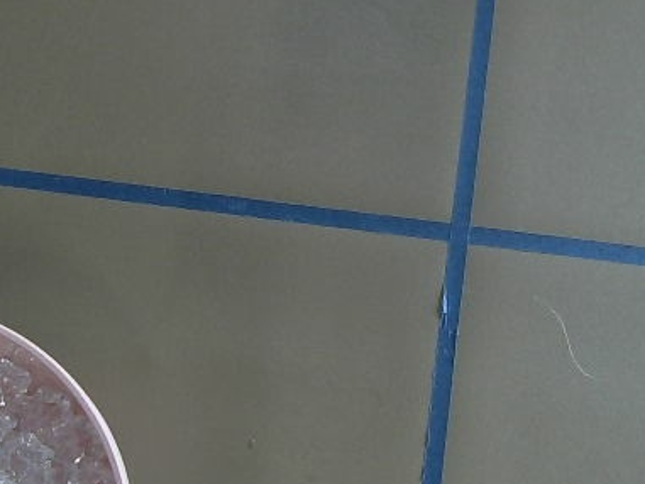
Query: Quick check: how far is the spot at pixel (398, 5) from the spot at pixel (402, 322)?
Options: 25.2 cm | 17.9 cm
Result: 17.9 cm
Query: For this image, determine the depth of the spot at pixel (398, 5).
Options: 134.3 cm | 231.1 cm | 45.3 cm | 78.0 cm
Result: 45.3 cm
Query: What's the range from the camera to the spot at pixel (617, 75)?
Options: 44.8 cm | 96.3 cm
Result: 44.8 cm
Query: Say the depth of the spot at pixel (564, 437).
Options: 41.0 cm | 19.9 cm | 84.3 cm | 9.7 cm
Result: 41.0 cm
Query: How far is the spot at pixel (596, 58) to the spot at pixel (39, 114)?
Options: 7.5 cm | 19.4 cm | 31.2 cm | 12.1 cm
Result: 31.2 cm
